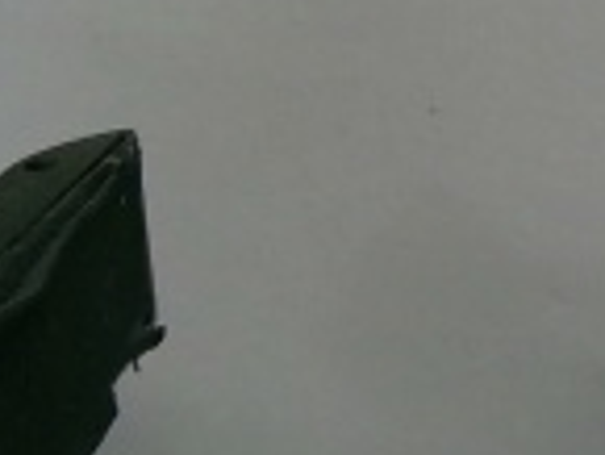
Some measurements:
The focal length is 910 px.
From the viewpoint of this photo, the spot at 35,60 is 6.7 in away.
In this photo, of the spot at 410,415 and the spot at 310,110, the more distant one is the spot at 310,110.
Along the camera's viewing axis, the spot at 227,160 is 6.2 in out.
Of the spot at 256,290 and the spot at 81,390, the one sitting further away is the spot at 256,290.
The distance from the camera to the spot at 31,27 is 6.8 in.
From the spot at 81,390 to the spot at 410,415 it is 2.6 in.
